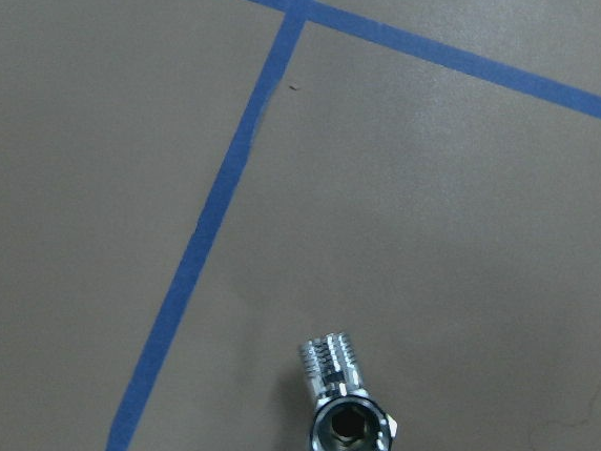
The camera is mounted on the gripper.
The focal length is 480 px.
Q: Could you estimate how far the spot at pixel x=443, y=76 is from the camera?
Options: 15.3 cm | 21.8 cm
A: 21.8 cm
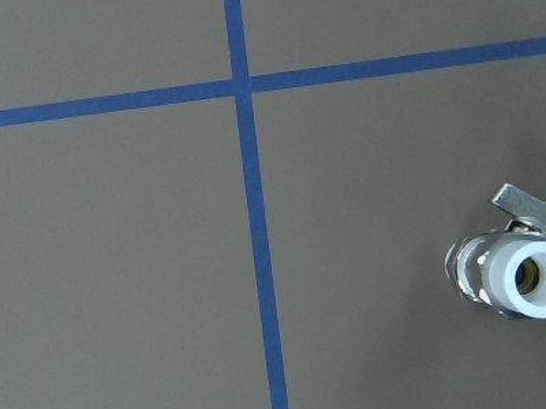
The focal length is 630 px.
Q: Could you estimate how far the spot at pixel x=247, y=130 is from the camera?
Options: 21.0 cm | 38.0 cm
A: 38.0 cm
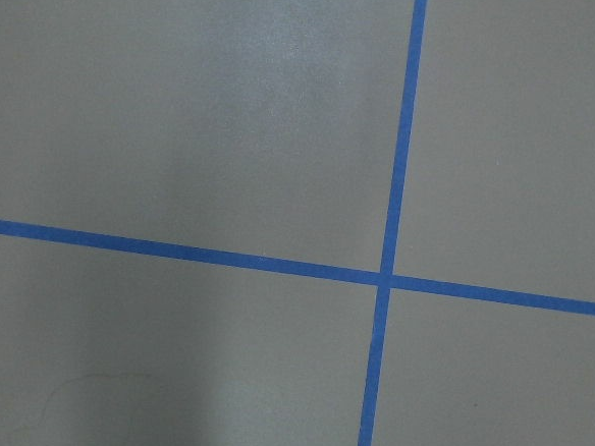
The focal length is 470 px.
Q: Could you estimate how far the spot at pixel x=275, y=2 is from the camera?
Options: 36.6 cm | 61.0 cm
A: 36.6 cm
